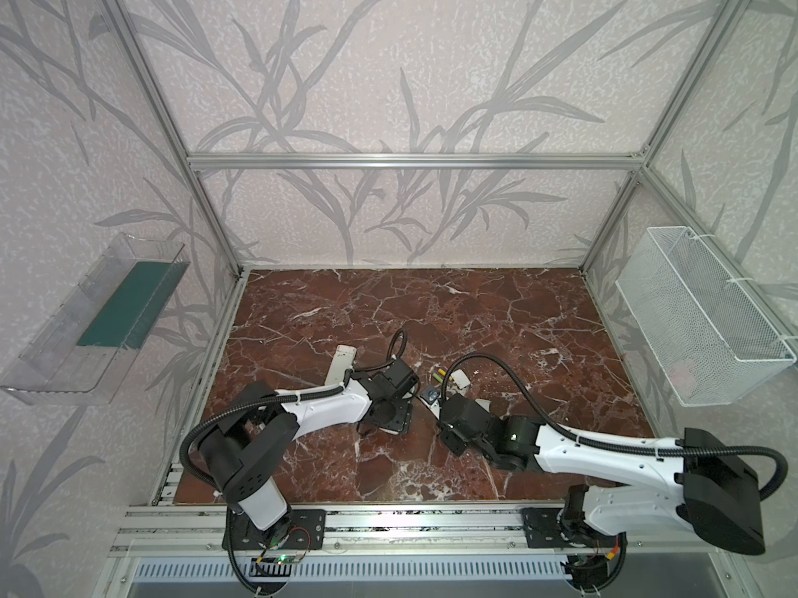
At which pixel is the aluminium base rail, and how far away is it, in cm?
(143, 530), 76.9 cm
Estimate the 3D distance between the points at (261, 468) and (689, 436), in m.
0.54
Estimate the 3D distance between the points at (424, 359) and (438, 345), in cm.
6.4
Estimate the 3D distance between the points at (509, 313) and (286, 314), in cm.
68.6
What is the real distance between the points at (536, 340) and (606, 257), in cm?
39.1
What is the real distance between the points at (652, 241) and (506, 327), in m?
0.43
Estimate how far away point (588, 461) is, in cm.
50.8
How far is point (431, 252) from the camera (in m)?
1.25
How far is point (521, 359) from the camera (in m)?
1.03
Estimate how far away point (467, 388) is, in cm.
96.9
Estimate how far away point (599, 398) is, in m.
0.95
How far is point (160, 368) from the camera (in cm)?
89.8
